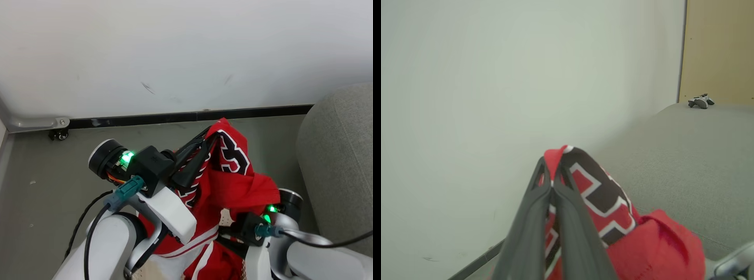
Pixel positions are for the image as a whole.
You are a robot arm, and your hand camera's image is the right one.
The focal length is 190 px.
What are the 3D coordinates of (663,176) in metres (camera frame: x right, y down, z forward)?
(0.279, 0.105, 0.554)

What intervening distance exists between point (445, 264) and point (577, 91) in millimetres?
889

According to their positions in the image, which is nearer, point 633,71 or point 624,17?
point 624,17

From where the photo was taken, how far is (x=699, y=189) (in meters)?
0.490

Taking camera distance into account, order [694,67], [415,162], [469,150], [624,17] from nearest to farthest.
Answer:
[415,162] → [469,150] → [624,17] → [694,67]

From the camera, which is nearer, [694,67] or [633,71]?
[633,71]

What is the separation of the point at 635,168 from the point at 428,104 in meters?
0.662

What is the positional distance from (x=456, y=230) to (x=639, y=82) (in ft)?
4.265

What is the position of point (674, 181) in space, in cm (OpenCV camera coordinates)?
(29.4, 11.6, 52.4)

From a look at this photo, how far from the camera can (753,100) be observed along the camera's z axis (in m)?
1.662

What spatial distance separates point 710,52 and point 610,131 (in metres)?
1.356

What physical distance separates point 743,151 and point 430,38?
1037mm

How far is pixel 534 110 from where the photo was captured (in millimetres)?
768

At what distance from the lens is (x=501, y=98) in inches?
26.19

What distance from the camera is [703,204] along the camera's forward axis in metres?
0.449

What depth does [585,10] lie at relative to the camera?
2.774ft

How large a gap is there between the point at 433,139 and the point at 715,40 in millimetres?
2224

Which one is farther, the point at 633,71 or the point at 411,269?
the point at 633,71

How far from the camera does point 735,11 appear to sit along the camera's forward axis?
5.116 ft

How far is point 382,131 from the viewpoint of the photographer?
1.496 feet

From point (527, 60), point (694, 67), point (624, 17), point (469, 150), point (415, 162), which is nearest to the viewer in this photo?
point (415, 162)

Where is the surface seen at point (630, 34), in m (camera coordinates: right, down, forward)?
(0.359, -0.609, 1.120)

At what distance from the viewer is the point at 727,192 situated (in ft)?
1.550
